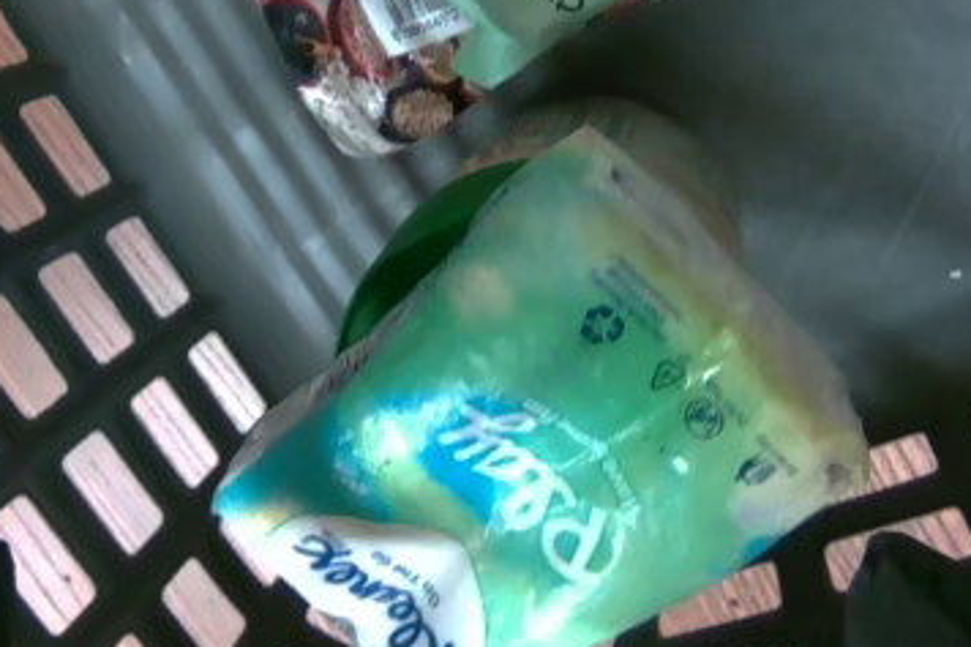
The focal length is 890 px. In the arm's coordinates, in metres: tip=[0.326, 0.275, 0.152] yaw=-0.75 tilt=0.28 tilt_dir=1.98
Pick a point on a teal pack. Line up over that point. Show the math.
Teal pack: at (576, 432)
Going straight down, the gripper lands at: (450, 481)
Error right in the image ≈ 0.015 m
Error up in the image ≈ 0.009 m
Image right, in the arm's axes = (cos(yaw), sin(yaw)) = (cos(-0.75), sin(-0.75)) = (0.732, -0.682)
Image up, in the arm's axes = (-sin(yaw), cos(yaw)) = (0.682, 0.732)
Move = error right × image right + error up × image up = 0.015 × (0.732, -0.682) + 0.009 × (0.682, 0.732) = (0.017, -0.004) m
New position = tip + move = (0.326, 0.275) + (0.017, -0.004) = (0.343, 0.271) m
Distance to move = √(0.017² + (-0.004)²) = 0.017 m
Lined up before the move (within 0.02 m)? 0.017 < 0.02, so yes
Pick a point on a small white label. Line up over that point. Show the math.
Small white label: at (413, 20)
Going straight down, the gripper lands at: (450, 481)
Error right in the image ≈ -0.029 m
Error up in the image ≈ 0.048 m
Image right, in the arm's axes = (cos(yaw), sin(yaw)) = (cos(-0.75), sin(-0.75)) = (0.732, -0.682)
Image up, in the arm's axes = (-sin(yaw), cos(yaw)) = (0.682, 0.732)
Move = error right × image right + error up × image up = -0.029 × (0.732, -0.682) + 0.048 × (0.682, 0.732) = (0.012, 0.055) m
New position = tip + move = (0.326, 0.275) + (0.012, 0.055) = (0.338, 0.330) m
Distance to move = √(0.012² + 0.055²) = 0.056 m
Lined up before the move (within 0.02 m)? 0.056 ≥ 0.02, so no
